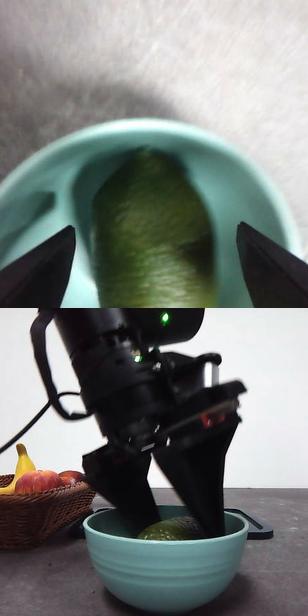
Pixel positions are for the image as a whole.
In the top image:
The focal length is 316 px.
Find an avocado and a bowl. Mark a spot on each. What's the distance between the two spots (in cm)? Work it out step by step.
Avocado: pixel (152, 248), depth ≈ 11.4 cm
Bowl: pixel (243, 170), depth ≈ 12.5 cm
Gap in the image plane ≈ 4.5 cm
Depth gap = 12.5 - 11.4 = 1.1 cm
Straight-line distance = √(gap in the image plane² + depth gap²) = √(4.5² + 1.1²) = 4.6 cm
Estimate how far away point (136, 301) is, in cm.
11.3
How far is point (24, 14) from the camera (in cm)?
15.0
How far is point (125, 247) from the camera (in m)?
0.115
